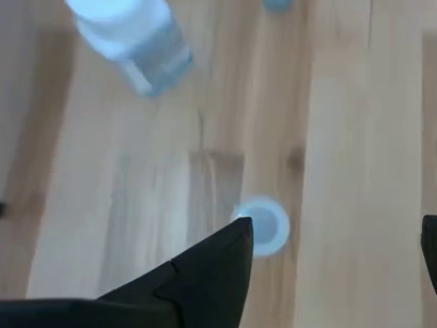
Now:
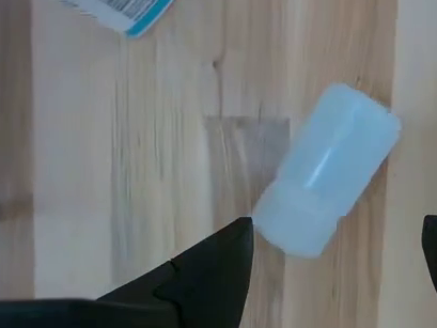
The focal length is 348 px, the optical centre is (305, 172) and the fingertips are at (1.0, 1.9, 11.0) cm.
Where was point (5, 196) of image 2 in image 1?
[20, 199]
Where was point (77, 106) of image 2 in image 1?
[96, 137]
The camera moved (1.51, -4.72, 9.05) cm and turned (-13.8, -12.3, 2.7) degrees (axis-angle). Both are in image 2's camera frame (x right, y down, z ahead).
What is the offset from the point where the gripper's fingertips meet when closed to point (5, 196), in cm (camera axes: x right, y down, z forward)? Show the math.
Match in image 1: (20, 199)
Lens distortion: small
Without the rotation = (20, 199) rotated by (13.8, 12.3, -2.7) degrees = (126, 127)
Disparity in x = 126 - 5 = 121 px
Pixels from centre = 126 - 305 = -179 px
Depth = (focal length * move right - pixels from centre * move ahead) / disparity = (348 * 1.51 - (-179) * 9.05) / 121 = (525.48 - (-1619.95)) / 121 = 2145.43 / 121 = 17.7 cm
Right of the camera ~ -15.5 cm
Down from the camera ~ 1.2 cm
Offset = (right, down, depth) - fingertips = (-15.5, 1.2, 17.7) - (1.0, 1.9, 11.0) = (-16.5, -0.7, 6.7) cm
Between the fingers? no
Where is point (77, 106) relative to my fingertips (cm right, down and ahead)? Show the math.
Match in image 1: (96, 137)
Lens distortion: small
Without the rotation = (96, 137) rotated by (13.8, 12.3, -2.7) degrees = (177, 64)
Disparity in x = 177 - 77 = 100 px
Pixels from centre = 177 - 305 = -128 px
Depth = (focal length * move right - pixels from centre * move ahead) / disparity = (348 * 1.51 - (-128) * 9.05) / 100 = (525.48 - (-1158.4)) / 100 = 1683.88 / 100 = 16.8 cm
Right of the camera ~ -11.2 cm
Down from the camera ~ -3.3 cm
Offset = (right, down, depth) - fingertips = (-11.2, -3.3, 16.8) - (1.0, 1.9, 11.0) = (-12.2, -5.2, 5.8) cm
Between the fingers? no
